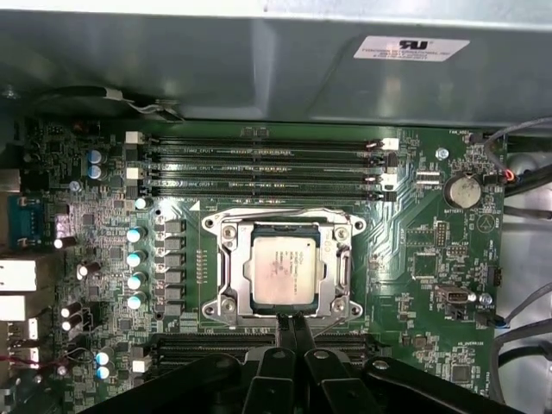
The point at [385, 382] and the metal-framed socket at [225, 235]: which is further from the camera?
metal-framed socket at [225, 235]
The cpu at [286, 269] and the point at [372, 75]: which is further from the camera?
cpu at [286, 269]
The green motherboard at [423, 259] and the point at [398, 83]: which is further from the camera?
green motherboard at [423, 259]
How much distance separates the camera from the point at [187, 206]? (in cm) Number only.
21.7
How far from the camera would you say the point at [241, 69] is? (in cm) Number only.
13.2
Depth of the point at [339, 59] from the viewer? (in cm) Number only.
11.5
